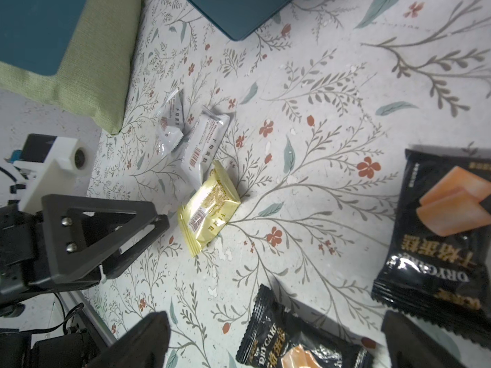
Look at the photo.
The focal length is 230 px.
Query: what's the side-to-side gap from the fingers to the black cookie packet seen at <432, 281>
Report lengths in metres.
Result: right by 0.076 m
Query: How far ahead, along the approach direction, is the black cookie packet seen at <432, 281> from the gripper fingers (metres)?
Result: 0.021 m
